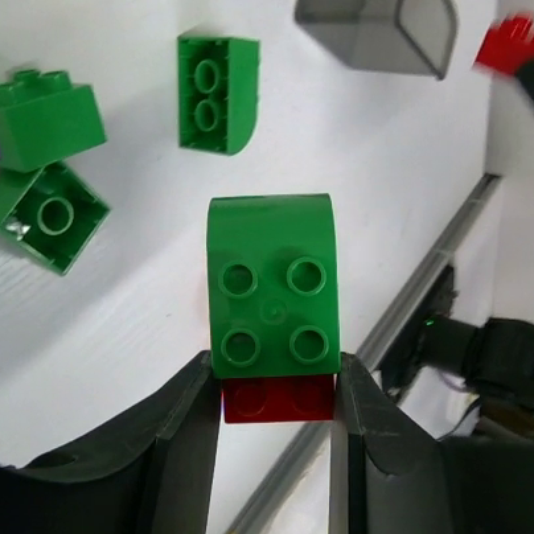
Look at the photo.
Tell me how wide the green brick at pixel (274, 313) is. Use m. 0.031
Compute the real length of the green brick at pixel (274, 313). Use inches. 1.8
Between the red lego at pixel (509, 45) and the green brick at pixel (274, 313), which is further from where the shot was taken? red lego
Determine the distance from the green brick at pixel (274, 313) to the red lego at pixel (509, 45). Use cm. 19.5
